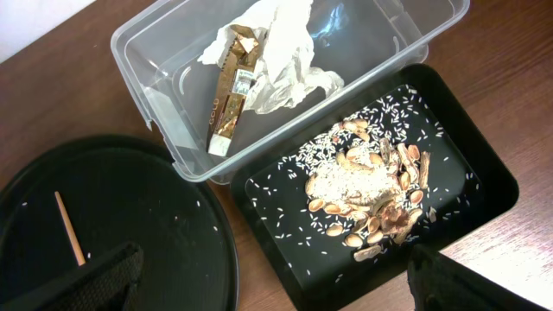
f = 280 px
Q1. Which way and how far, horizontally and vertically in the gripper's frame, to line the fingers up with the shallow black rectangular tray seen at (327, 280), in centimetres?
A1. 6.3 centimetres to the right; 20.6 centimetres down

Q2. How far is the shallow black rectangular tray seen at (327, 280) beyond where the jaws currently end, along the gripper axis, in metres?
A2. 0.173 metres

